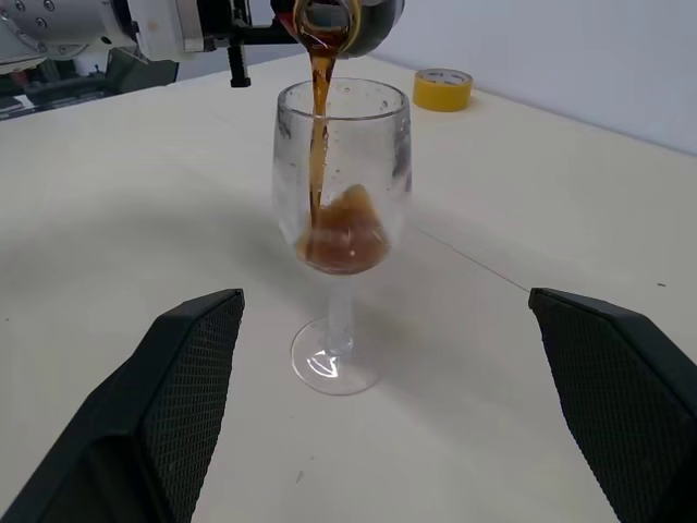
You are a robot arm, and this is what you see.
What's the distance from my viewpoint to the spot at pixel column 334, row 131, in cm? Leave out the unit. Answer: 18.2
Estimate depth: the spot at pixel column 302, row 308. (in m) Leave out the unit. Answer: 0.336
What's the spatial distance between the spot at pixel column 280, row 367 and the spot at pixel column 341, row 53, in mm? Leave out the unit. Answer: 199
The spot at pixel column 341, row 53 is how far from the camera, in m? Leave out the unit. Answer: 0.199
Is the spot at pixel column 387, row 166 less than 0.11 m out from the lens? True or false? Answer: false
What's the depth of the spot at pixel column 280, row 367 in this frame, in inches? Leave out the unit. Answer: 11.6
